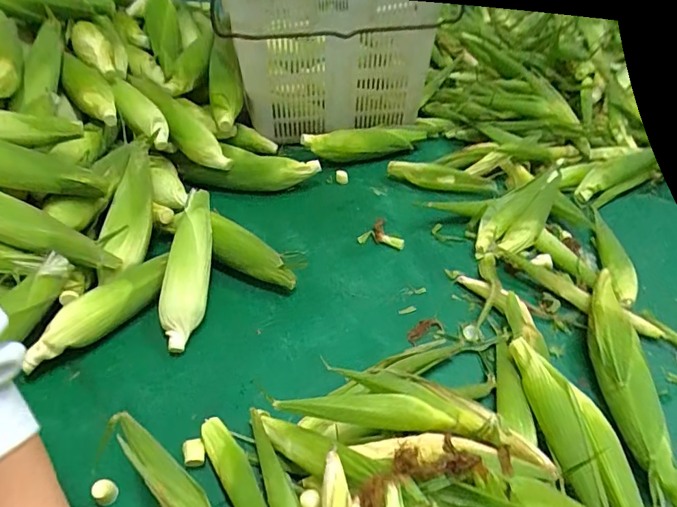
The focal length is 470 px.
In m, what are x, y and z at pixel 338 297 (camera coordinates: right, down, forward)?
(0.001, 0.069, 0.732)

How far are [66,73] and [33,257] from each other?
417mm

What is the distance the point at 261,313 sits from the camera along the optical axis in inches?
28.30

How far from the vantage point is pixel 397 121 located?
1.107 metres

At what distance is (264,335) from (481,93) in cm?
87.3

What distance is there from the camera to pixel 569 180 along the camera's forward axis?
936 mm

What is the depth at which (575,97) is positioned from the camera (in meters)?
1.178

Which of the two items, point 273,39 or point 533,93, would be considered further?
point 533,93

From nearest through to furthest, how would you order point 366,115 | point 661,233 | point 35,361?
point 35,361 → point 661,233 → point 366,115

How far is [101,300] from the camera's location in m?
0.648

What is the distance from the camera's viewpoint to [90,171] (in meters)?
0.733

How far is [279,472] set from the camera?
0.487 m

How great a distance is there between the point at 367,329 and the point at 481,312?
6.75 inches

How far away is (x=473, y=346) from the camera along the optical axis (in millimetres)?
667

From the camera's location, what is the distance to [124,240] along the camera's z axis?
72.6 centimetres

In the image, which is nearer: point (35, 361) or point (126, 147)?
point (35, 361)

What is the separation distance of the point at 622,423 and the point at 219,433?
1.535ft

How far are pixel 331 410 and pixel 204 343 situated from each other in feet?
0.906

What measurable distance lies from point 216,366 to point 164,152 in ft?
1.540

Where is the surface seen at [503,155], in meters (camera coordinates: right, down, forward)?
(0.351, -0.209, 0.995)

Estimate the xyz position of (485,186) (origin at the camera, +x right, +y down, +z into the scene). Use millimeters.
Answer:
(300, -137, 952)

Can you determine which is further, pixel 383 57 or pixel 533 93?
pixel 533 93

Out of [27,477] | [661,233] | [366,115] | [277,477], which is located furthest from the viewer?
[366,115]
